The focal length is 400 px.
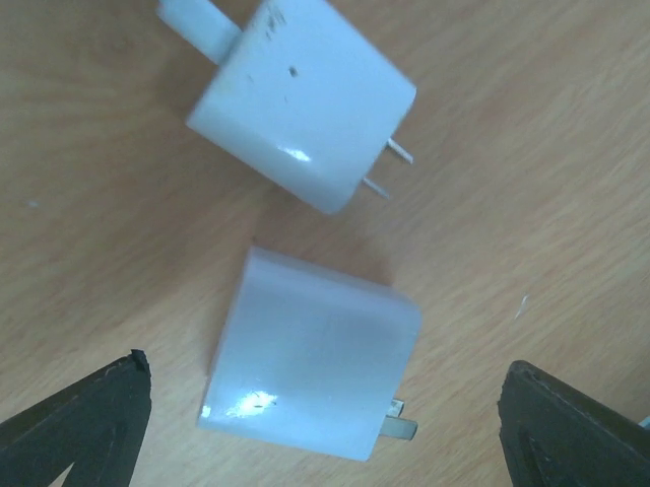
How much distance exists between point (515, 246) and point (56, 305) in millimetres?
151

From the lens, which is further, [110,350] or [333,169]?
[110,350]

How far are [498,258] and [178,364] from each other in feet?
0.375

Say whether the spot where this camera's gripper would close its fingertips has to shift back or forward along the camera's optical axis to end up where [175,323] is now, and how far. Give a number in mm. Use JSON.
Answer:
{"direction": "forward", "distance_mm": 31}

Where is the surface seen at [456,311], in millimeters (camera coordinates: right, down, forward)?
(48, 25, 141)

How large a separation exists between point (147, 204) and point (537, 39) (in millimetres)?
135

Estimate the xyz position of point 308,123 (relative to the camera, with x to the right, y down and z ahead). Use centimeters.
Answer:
(-0.3, -2.7, 9.3)

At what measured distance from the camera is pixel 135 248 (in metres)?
0.120

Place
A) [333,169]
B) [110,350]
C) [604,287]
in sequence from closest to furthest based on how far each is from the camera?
[333,169] → [110,350] → [604,287]

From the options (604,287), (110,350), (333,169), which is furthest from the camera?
(604,287)

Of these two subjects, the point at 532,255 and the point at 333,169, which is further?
the point at 532,255

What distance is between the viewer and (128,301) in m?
0.123

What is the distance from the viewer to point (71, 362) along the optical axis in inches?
4.83

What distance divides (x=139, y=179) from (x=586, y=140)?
0.149 m

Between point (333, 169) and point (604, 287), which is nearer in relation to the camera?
point (333, 169)

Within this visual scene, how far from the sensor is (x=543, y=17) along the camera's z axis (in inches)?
5.08

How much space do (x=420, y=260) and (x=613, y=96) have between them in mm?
89

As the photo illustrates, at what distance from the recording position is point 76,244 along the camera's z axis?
0.385ft

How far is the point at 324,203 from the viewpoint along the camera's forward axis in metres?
0.101

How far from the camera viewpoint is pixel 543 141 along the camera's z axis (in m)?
0.136

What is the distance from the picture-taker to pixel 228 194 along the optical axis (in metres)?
0.122

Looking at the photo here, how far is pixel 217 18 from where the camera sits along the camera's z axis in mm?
90

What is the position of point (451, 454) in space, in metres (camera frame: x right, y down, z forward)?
(0.049, 0.082, 0.151)

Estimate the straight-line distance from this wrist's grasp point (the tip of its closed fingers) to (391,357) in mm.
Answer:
23

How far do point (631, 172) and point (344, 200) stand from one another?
0.116 m

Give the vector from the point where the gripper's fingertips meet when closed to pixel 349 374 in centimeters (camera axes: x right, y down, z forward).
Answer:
(0.7, 0.2, 1.2)

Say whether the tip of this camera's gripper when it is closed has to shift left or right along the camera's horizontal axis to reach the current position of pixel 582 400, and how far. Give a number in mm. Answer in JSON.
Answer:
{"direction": "right", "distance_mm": 46}
